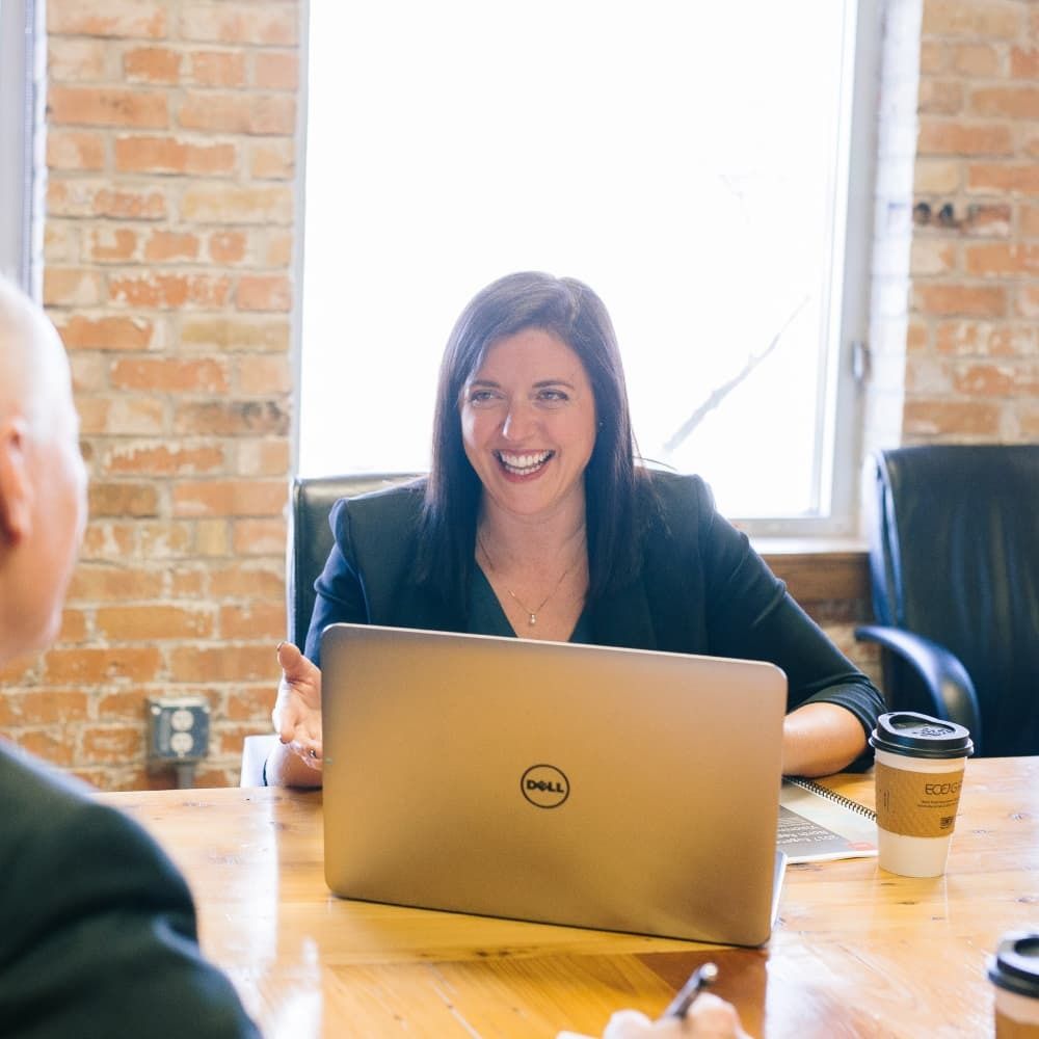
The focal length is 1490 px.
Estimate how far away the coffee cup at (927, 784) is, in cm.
144.9
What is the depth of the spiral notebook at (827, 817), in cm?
160.5
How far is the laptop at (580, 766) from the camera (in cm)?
128.3
